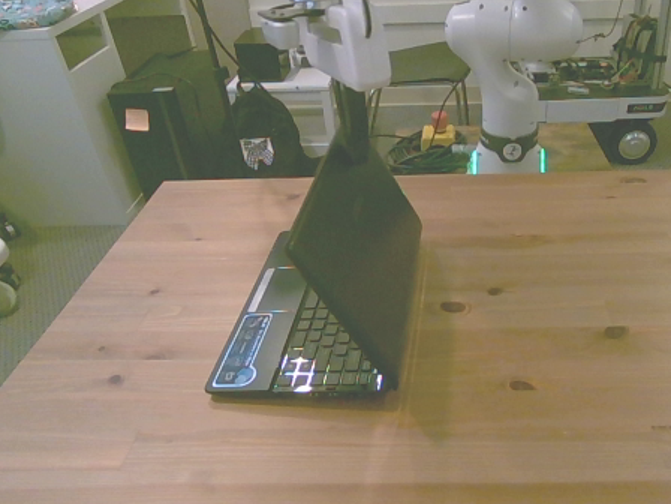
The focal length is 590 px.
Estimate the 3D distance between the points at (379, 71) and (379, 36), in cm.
3.0
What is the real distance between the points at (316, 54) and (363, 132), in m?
0.100
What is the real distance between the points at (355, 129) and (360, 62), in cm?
12.1
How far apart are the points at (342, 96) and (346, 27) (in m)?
0.111
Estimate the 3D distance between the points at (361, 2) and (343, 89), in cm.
11.8
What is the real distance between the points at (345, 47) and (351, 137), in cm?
12.9
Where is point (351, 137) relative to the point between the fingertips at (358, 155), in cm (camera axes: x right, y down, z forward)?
-0.5, -1.7, -2.5
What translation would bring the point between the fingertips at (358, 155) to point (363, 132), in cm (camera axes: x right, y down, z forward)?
0.7, -2.2, -2.1
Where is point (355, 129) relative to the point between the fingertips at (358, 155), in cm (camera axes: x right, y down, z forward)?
0.0, -2.5, -2.7
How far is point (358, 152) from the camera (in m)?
0.658
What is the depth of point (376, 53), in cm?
53.3
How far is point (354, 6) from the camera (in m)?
0.523
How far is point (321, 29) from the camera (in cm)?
61.1
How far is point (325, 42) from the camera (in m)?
0.598
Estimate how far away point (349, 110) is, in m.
0.626
